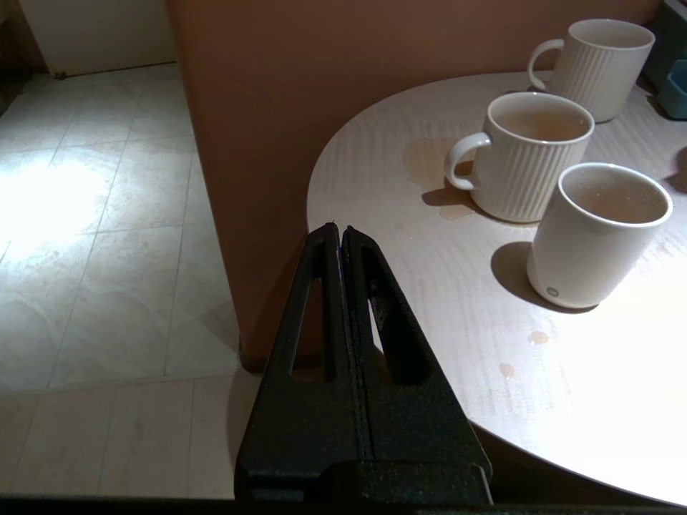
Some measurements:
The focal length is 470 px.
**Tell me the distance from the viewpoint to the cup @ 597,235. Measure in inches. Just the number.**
12.7

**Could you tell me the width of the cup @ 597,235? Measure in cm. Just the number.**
7.3

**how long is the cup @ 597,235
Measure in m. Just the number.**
0.118

